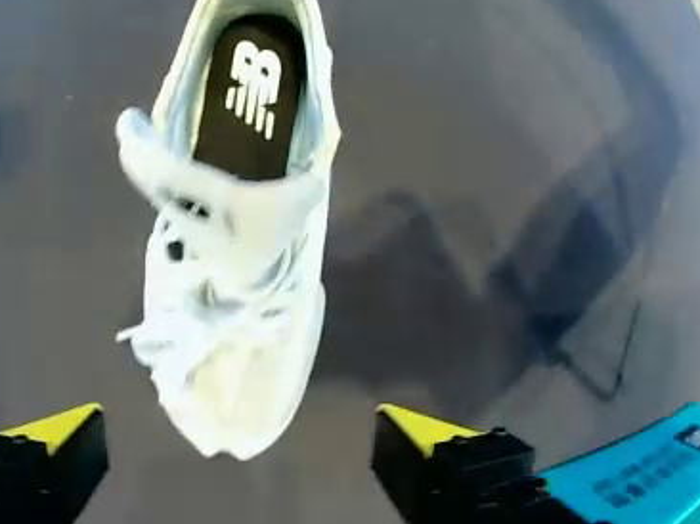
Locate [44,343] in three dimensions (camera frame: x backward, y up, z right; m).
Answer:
(-0.225, -0.061, -0.214)

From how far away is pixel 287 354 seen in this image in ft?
0.647

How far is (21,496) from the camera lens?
4.9 centimetres

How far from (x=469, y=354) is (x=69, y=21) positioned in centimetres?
40.8

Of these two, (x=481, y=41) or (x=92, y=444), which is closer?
(x=92, y=444)

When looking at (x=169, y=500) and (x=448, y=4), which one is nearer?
(x=169, y=500)

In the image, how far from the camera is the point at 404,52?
279 millimetres

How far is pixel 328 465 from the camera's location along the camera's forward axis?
268mm

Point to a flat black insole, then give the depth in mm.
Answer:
(249,98), 215 mm

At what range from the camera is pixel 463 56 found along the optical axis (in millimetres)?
290

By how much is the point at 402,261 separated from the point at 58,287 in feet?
0.796

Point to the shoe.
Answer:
[236, 230]

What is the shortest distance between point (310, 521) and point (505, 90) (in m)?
0.370

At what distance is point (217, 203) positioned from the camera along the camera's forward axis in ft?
0.331

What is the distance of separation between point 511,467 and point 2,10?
1.478 feet

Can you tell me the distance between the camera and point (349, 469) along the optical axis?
0.271m

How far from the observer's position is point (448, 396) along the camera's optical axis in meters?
0.286

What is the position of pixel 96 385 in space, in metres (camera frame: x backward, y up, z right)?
(-0.234, -0.090, -0.173)

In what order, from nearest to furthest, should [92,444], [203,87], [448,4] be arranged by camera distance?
[92,444], [203,87], [448,4]
